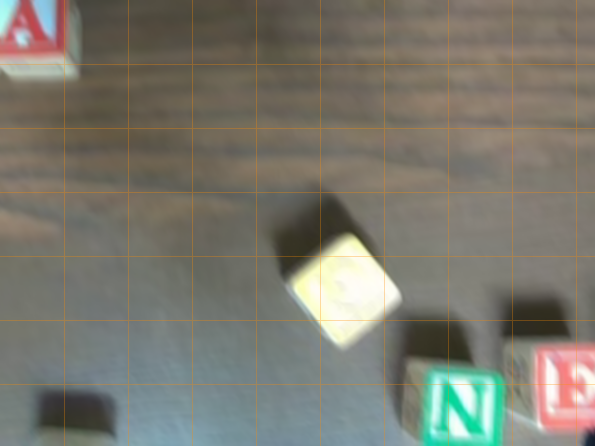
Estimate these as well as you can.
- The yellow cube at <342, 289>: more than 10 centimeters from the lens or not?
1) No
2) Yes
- 2
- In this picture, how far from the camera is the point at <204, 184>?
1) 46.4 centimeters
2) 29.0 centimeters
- 2
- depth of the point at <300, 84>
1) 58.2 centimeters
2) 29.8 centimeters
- 2
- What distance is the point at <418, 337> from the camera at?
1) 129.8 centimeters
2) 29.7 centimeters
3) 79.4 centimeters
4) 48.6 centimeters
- 2
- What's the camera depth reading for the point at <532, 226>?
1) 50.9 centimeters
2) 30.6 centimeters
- 2
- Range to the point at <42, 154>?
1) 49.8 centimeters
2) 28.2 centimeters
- 2
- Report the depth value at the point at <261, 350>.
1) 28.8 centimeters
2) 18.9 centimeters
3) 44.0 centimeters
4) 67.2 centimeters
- 1
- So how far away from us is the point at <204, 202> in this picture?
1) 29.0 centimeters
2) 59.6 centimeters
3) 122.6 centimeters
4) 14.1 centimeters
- 1
